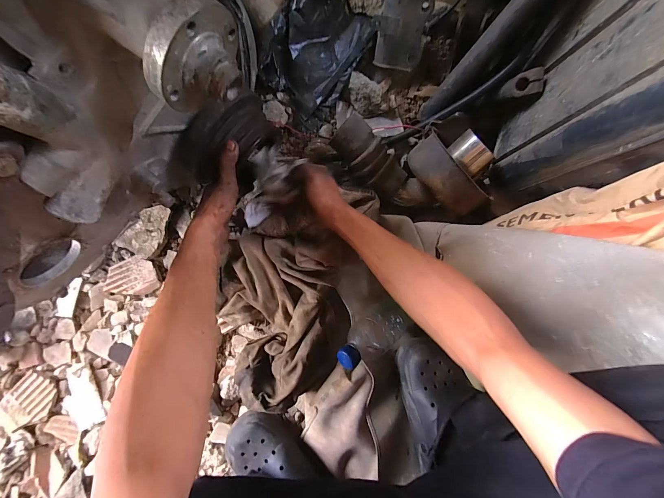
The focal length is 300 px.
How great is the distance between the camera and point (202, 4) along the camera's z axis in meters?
0.172

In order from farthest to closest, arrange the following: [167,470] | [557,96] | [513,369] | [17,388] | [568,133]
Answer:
[17,388] > [557,96] > [568,133] > [513,369] > [167,470]

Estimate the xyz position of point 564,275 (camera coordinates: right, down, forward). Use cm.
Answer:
(27.0, 3.1, 34.5)

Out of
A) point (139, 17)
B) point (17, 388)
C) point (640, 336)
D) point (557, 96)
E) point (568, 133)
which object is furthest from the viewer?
point (17, 388)

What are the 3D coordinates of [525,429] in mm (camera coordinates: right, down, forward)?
(154, 145, 237)

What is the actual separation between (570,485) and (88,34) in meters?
0.440

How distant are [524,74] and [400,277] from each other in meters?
0.434

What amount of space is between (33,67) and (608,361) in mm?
618

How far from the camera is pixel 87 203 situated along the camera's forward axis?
0.894ft

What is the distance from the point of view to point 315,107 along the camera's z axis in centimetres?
64.4

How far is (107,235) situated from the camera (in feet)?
1.365

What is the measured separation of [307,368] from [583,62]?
24.46 inches

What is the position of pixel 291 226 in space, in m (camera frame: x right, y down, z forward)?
(-0.072, -0.040, 0.522)

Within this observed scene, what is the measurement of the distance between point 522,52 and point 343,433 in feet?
2.432

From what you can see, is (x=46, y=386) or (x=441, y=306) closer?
(x=441, y=306)

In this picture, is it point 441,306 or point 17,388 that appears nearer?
point 441,306

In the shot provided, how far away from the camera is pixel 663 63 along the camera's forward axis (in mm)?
313

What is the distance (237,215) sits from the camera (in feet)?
1.758

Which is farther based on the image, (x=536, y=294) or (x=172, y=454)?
(x=536, y=294)

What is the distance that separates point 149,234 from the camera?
0.604 m

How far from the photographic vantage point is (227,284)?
20.99 inches

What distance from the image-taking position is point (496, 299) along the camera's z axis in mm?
412

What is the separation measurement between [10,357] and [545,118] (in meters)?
1.052
